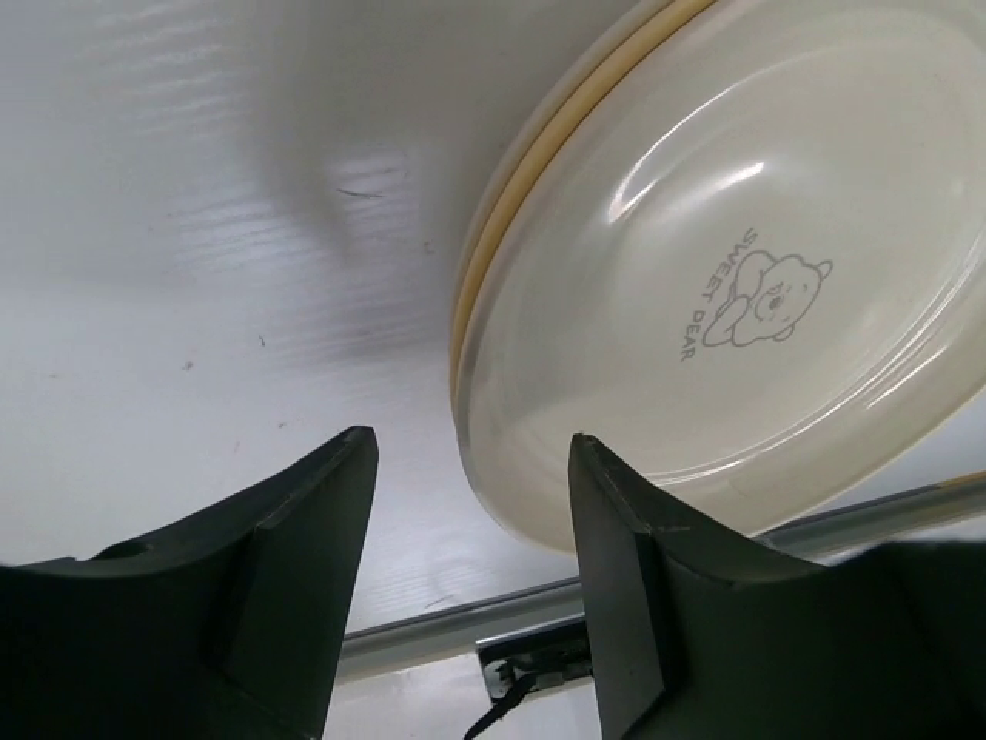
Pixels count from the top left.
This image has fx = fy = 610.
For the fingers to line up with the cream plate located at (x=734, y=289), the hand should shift 77 mm to the right.
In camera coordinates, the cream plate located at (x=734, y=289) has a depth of 179 mm.
